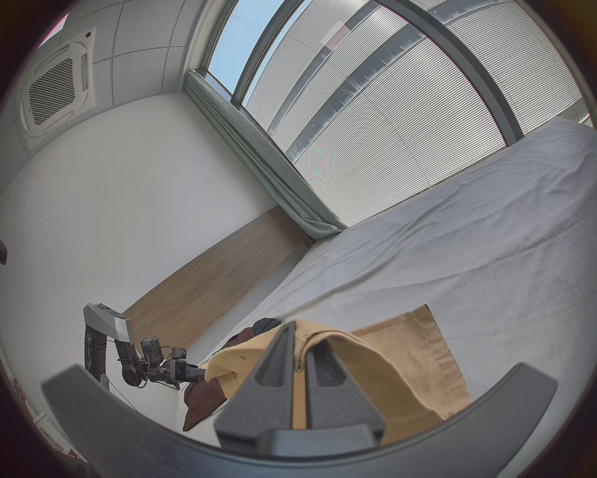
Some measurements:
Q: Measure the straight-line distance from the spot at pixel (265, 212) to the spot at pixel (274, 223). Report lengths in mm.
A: 119 millimeters
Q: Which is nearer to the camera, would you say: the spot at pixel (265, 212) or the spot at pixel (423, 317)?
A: the spot at pixel (423, 317)
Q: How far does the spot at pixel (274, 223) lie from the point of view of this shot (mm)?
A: 1325 millimeters
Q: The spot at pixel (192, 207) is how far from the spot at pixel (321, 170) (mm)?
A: 988 millimeters
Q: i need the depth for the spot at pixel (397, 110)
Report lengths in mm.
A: 667 millimeters
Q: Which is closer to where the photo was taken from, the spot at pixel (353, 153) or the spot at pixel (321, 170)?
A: the spot at pixel (353, 153)
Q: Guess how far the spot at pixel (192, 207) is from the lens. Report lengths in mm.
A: 1050 millimeters
